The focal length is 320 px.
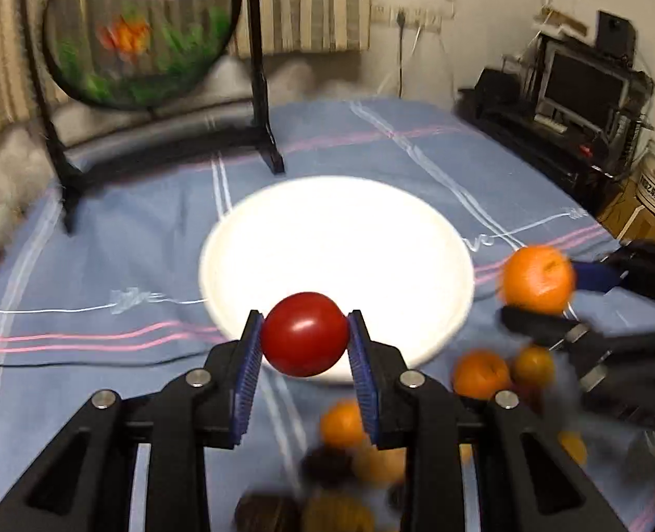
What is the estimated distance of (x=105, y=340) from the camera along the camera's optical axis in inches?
9.51

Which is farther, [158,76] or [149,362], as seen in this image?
[158,76]

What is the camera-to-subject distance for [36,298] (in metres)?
0.256

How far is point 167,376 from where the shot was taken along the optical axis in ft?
0.745

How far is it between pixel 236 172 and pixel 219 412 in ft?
1.478

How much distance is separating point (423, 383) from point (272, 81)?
1.143 metres

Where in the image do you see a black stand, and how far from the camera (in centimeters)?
[137,26], 28.1 centimeters

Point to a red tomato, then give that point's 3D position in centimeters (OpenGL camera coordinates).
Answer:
(304, 333), at (-0.7, -2.2, -10.4)

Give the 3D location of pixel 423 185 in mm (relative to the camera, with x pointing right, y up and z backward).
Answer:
(135, 110, -424)

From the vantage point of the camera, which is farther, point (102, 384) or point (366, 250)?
point (366, 250)

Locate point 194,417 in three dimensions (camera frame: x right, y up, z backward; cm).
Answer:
(-3.0, -3.6, -6.4)

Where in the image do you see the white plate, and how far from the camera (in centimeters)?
(339, 240), 34.5 centimeters

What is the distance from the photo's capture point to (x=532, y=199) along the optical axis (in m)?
0.411

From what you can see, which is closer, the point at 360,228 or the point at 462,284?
the point at 462,284

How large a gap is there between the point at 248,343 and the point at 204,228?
30.1cm

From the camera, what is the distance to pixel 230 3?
0.316 m

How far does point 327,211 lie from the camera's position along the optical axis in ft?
1.212

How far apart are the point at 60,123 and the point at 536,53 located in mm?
2080

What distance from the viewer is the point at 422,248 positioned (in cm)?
33.4

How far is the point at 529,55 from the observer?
3.577ft
